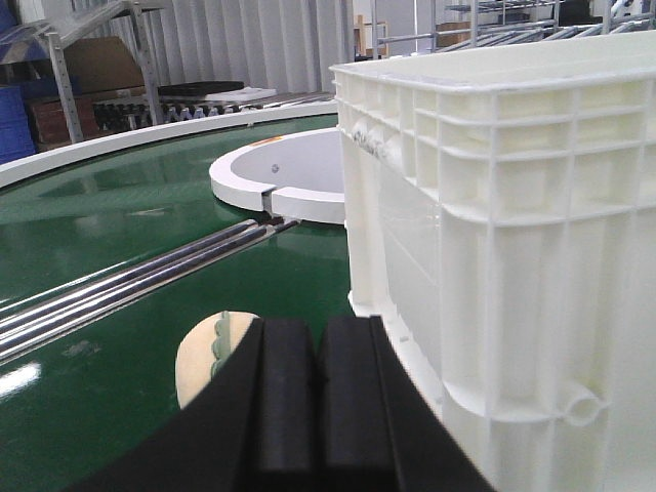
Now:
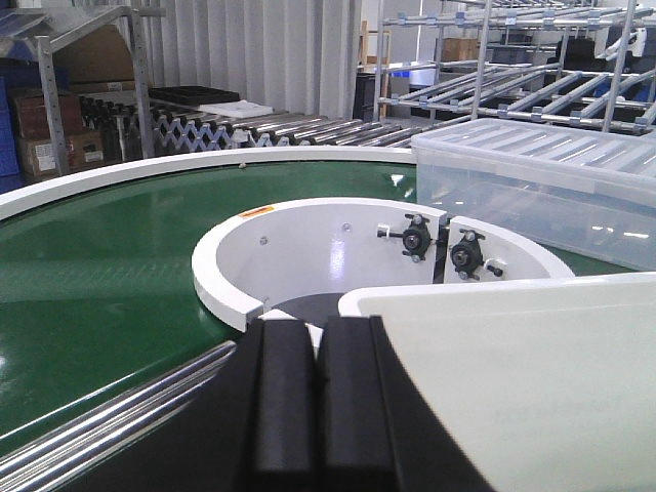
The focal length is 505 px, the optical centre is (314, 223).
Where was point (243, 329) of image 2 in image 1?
[259, 207]
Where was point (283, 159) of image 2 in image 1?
[289, 116]
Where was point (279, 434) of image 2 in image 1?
on the gripper
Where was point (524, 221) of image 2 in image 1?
hidden
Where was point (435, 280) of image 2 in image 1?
hidden
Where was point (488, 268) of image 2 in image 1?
hidden
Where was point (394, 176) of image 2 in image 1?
hidden
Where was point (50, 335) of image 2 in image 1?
[88, 231]
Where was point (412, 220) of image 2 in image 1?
hidden
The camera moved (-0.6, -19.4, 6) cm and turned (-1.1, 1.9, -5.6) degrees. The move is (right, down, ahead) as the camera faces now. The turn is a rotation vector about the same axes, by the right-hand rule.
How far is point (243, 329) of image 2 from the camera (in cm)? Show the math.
In image 1: (259, 207)
Lens distortion: small
Corrected for the turn = (259, 207) rotated by (1.1, -1.9, 5.6) degrees = (244, 191)
Disparity in y = 191 - 329 = -138 px
Pixels from centre = 191 - 223 = -32 px
Depth = (focal length × move down - pixels from centre × move ahead) / disparity = (505 × (-19.4) - (-32) × 6) / (-138) = (-9797 - (-192)) / (-138) = -9605 / (-138) = 69.6 cm
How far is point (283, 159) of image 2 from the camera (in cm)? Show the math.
In image 1: (289, 116)
Lens distortion: small
Corrected for the turn = (289, 116) rotated by (1.1, -1.9, 5.6) degrees = (283, 103)
Disparity in y = 103 - 159 = -56 px
Pixels from centre = 103 - 223 = -120 px
Depth = (focal length × move down - pixels from centre × move ahead) / disparity = (505 × (-19.4) - (-120) × 6) / (-56) = (-9797 - (-720)) / (-56) = -9077 / (-56) = 162.1 cm
